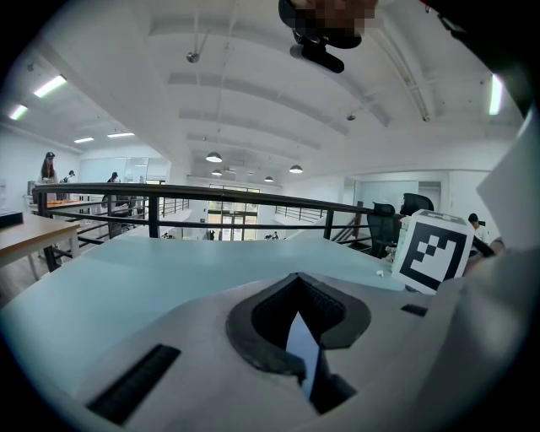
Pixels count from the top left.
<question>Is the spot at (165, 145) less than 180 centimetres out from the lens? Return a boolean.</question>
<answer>false</answer>
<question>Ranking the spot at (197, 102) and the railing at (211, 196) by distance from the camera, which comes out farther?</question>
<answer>the spot at (197, 102)</answer>
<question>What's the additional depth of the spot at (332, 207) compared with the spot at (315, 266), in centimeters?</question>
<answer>~69 centimetres</answer>
